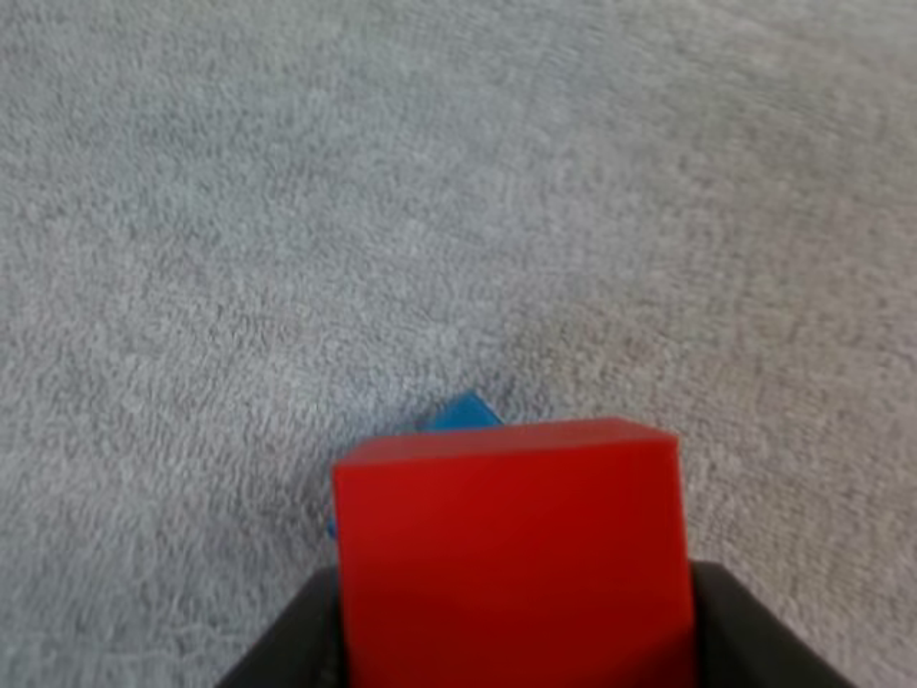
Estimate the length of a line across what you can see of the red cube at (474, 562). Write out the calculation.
Actual size ≈ 3.8 cm
Endpoints: (338, 570), (685, 551)
Apparent size = √((685 - 338)² + (570 - 551)²) = 348 px
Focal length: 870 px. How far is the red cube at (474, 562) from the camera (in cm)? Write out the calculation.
Depth = focal length × actual size / apparent size = 870 × 3.8 / 348 = 9.5 cm
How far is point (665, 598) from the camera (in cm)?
9.4
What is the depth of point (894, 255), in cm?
20.4
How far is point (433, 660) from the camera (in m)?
0.093
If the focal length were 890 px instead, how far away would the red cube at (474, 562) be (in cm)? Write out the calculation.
Depth = focal length × actual size / apparent size = 890 × 3.8 / 348 = 9.7 cm
